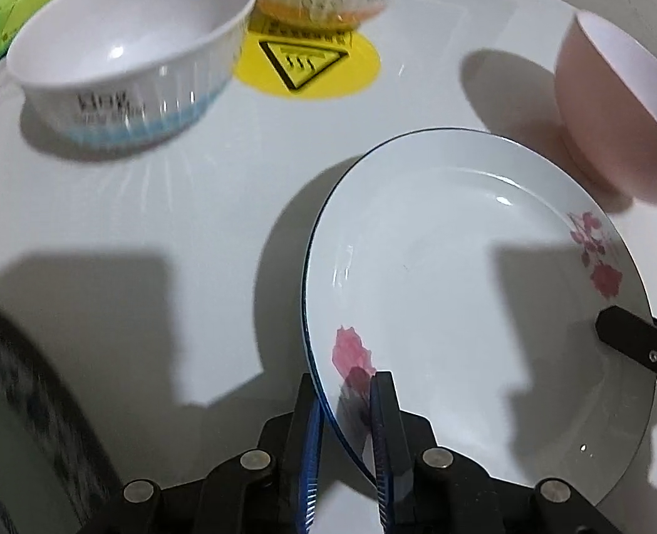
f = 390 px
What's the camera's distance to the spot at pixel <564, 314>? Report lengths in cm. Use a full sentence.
The depth of the spot at pixel <564, 314> is 16.2 centimeters.
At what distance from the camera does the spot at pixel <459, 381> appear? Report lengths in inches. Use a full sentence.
Measured from the camera, the spot at pixel <459, 381> is 5.6 inches away.
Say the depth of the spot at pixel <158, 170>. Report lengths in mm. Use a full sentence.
The camera sees the spot at pixel <158, 170> at a depth of 161 millimeters.
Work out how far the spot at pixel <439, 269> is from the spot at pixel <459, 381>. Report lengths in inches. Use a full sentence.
The segment joining the spot at pixel <439, 269> and the spot at pixel <459, 381> has a length of 1.9 inches.
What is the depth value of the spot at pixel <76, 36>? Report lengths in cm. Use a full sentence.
The spot at pixel <76, 36> has a depth from the camera of 14.2 centimeters.
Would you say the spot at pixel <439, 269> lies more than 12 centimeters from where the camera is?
Yes.
